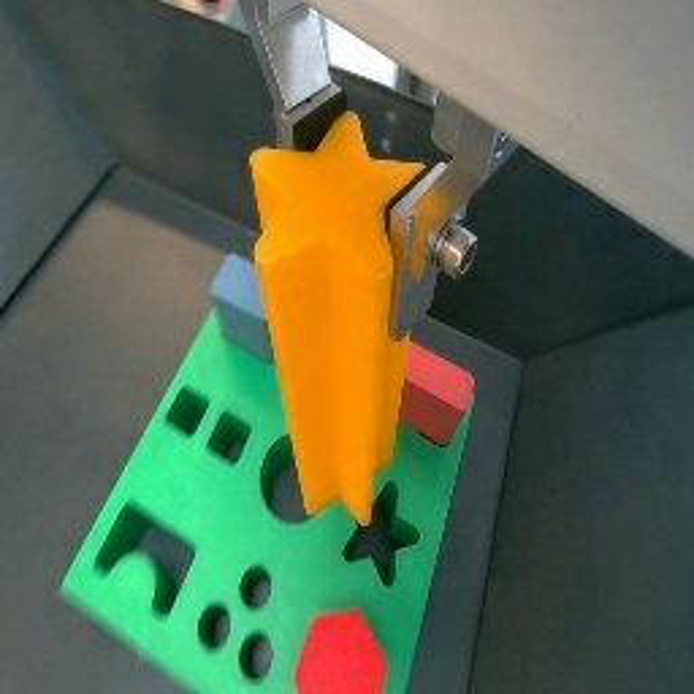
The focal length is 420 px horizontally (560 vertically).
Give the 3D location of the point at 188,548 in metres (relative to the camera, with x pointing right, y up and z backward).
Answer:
(-0.122, -0.122, -0.339)

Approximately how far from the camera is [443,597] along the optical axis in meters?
0.336

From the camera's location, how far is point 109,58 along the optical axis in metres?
0.432

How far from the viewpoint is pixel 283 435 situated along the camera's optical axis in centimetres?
33.2

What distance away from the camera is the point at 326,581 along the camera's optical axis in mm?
292

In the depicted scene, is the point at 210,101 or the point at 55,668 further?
the point at 210,101

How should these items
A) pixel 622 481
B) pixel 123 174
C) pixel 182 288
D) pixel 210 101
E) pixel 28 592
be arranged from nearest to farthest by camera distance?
pixel 622 481 < pixel 28 592 < pixel 210 101 < pixel 182 288 < pixel 123 174

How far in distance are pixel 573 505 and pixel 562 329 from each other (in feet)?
0.419

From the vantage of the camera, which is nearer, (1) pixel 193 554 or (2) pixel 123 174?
(1) pixel 193 554

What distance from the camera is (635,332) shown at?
0.349 metres

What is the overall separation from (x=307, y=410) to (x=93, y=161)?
457 millimetres

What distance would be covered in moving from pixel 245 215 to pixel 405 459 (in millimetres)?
274

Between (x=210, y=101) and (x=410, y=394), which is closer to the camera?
(x=410, y=394)

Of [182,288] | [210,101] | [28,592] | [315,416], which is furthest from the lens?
[182,288]

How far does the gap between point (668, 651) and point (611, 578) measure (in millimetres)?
40

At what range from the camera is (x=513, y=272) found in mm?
380

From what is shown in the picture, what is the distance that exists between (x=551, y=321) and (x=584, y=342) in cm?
3.1

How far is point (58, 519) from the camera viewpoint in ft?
1.142

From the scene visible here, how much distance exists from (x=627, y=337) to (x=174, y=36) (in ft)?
1.478

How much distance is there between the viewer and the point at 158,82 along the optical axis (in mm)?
424

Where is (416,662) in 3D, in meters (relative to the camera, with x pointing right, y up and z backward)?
(0.058, -0.180, -0.318)

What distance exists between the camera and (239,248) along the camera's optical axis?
1.523 feet

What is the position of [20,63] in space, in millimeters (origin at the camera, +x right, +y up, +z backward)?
(-339, 226, -446)
